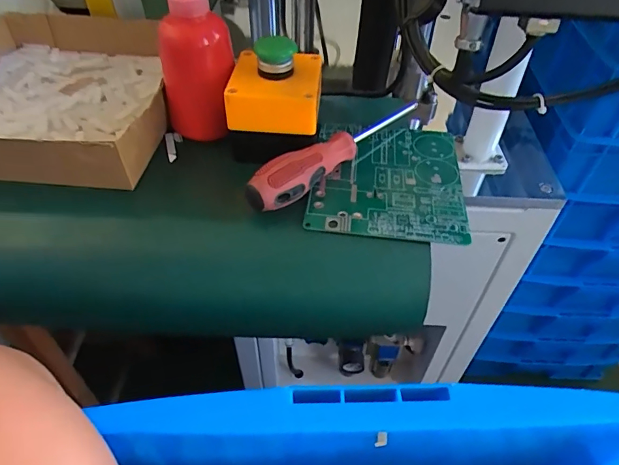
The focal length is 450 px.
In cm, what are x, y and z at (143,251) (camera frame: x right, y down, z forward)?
(-12.7, 1.5, 34.1)

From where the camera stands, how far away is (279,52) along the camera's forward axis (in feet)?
1.14

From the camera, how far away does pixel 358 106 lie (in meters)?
0.44

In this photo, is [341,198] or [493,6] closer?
[493,6]

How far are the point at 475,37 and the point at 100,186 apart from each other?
0.30m

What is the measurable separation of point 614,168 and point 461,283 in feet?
0.99

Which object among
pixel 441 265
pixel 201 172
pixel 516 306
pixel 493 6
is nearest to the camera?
pixel 493 6

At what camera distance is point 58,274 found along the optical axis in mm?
339

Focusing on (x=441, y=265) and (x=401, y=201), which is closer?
(x=401, y=201)

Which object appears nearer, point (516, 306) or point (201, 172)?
point (201, 172)

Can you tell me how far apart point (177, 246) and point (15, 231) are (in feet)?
0.41

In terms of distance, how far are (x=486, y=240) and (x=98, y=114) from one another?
1.518 feet

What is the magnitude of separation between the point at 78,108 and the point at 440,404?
405mm

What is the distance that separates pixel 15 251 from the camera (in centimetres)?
34.1

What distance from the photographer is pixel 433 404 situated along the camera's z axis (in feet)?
0.99

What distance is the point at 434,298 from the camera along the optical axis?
68.1cm

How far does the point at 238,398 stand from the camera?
0.30m

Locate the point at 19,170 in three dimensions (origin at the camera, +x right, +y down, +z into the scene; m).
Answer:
(-0.225, -0.048, 0.348)

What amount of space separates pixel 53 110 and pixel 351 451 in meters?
0.40

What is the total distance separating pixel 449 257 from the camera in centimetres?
60.8

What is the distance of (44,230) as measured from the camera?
0.34m

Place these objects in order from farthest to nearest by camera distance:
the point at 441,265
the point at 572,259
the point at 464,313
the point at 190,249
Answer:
the point at 572,259, the point at 464,313, the point at 441,265, the point at 190,249

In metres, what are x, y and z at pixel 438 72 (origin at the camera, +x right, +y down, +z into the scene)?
(0.095, -0.118, 0.329)
